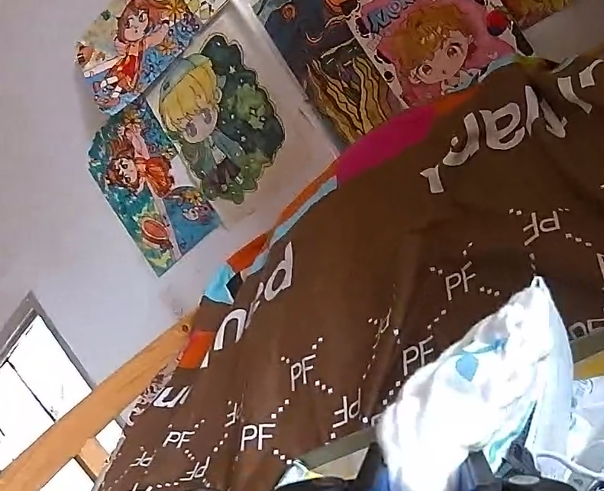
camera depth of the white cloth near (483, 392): 130 mm
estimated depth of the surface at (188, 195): 1237 mm
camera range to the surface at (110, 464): 707 mm
